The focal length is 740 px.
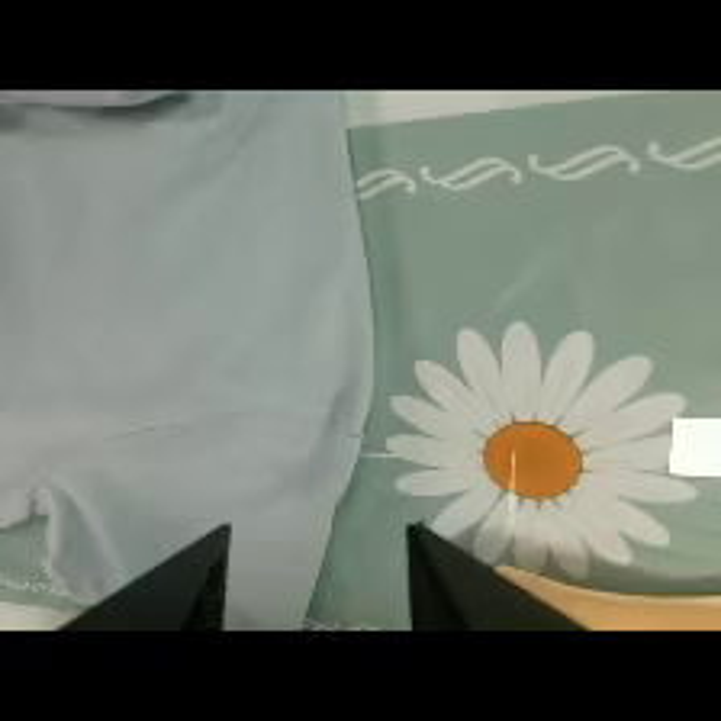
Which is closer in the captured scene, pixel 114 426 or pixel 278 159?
pixel 278 159

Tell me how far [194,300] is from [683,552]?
235mm

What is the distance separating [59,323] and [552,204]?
233mm

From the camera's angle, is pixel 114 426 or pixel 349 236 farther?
pixel 114 426

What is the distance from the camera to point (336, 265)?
29.4cm

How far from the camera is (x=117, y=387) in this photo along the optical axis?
0.370 metres

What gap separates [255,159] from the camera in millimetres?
280

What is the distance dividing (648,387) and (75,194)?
0.246 meters

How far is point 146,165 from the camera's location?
29.7 centimetres

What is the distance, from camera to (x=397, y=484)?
13.52 inches

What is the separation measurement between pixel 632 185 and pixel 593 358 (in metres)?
0.066

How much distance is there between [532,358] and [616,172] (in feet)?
0.248

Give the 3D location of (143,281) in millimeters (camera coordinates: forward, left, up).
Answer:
(330, 76, 54)

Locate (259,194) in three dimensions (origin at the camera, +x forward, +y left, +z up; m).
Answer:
(0.288, 0.021, 0.081)

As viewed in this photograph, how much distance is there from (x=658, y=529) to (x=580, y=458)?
0.046 meters

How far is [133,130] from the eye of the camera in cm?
29.0

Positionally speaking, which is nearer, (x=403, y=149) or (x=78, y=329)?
(x=403, y=149)

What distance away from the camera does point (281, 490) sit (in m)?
0.370

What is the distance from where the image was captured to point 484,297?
28.1 centimetres

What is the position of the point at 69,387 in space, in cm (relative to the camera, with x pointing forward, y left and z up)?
(38.1, 12.6, 0.7)

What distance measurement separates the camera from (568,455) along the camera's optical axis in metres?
0.306
